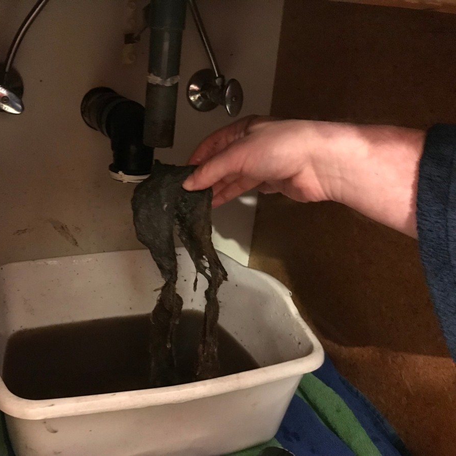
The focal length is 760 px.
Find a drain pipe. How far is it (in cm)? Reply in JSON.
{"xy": [119, 131], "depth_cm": 83.8}
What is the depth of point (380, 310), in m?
0.919
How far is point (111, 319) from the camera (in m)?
1.050
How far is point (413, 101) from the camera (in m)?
0.843
